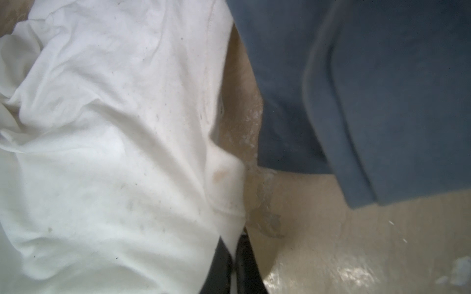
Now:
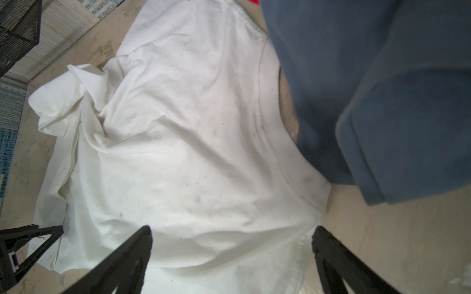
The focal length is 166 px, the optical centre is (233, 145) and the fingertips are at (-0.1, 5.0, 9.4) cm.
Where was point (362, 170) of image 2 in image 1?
[345, 157]
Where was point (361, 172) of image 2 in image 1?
[343, 161]
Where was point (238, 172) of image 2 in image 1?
[179, 168]
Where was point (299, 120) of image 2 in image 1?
[262, 96]
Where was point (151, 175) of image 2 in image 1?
[82, 177]
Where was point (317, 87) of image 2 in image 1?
[281, 41]
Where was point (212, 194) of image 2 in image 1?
[150, 198]
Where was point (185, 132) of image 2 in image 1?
[123, 119]
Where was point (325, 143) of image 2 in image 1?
[295, 124]
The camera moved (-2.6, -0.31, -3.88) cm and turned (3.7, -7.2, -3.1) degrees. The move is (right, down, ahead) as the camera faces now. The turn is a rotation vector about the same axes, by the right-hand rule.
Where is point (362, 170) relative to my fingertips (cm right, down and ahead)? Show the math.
In image 1: (345, 157)
Lens distortion: small
Corrected for the turn = (345, 157) rotated by (-3.7, 7.2, 3.1) degrees = (378, 177)
Shift in x = 378 - 362 = 16 px
Pixels from centre = 378 - 233 = 145 px
Depth = (focal length * move right - pixels from centre * move ahead) / shift = (166 * (-2.6) - 145 * (-3.88)) / 16 = (-431.6 - (-562.6)) / 16 = 131 / 16 = 8.2 cm
Right of the camera = (x - centre x) * depth / focal length = (362 - 233) * 8.2 / 166 = 6.4 cm
Down from the camera = (y - centre y) * depth / focal length = (170 - 145) * 8.2 / 166 = 1.2 cm
Offset = (right, down, depth) - fingertips = (6.4, 1.2, 8.2) - (-0.1, 5.0, 9.4) = (6.5, -3.8, -1.2) cm
Would closing now pinch that exact spot? no
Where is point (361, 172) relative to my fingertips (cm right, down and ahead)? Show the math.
In image 1: (343, 161)
Lens distortion: small
Corrected for the turn = (343, 161) rotated by (-3.7, 7.2, 3.1) degrees = (376, 181)
Shift in x = 376 - 361 = 15 px
Pixels from centre = 376 - 233 = 143 px
Depth = (focal length * move right - pixels from centre * move ahead) / shift = (166 * (-2.6) - 143 * (-3.88)) / 15 = (-431.6 - (-554.84)) / 15 = 123.24 / 15 = 8.2 cm
Right of the camera = (x - centre x) * depth / focal length = (361 - 233) * 8.2 / 166 = 6.3 cm
Down from the camera = (y - centre y) * depth / focal length = (172 - 145) * 8.2 / 166 = 1.3 cm
Offset = (right, down, depth) - fingertips = (6.3, 1.3, 8.2) - (-0.1, 5.0, 9.4) = (6.4, -3.7, -1.2) cm
Would closing now pinch that exact spot? no
